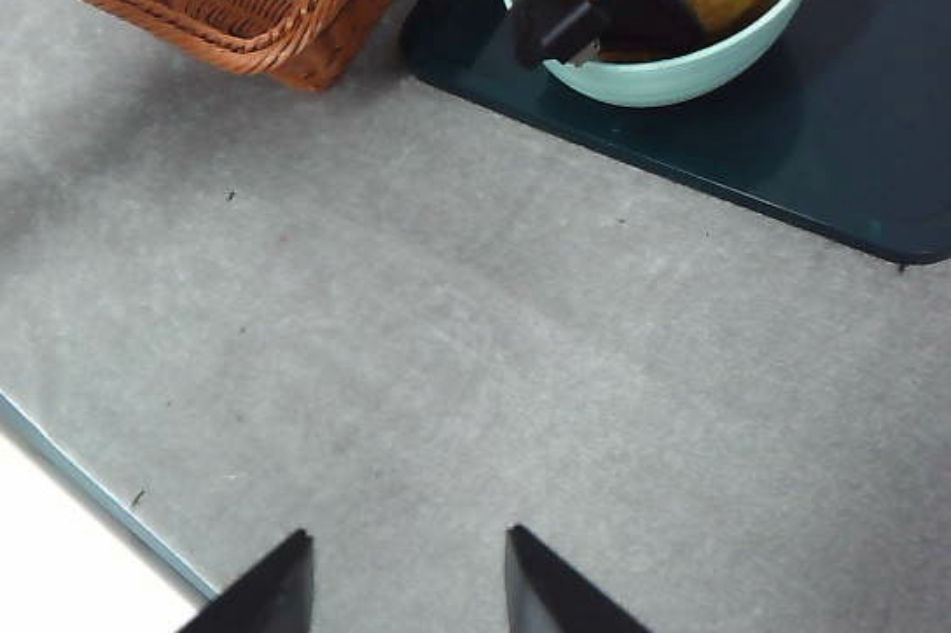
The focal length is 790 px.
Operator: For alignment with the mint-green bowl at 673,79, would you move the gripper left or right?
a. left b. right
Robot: b
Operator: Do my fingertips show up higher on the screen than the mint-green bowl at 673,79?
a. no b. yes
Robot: a
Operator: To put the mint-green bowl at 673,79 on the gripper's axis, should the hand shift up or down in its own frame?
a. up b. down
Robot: a
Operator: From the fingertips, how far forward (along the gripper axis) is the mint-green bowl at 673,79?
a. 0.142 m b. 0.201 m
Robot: b
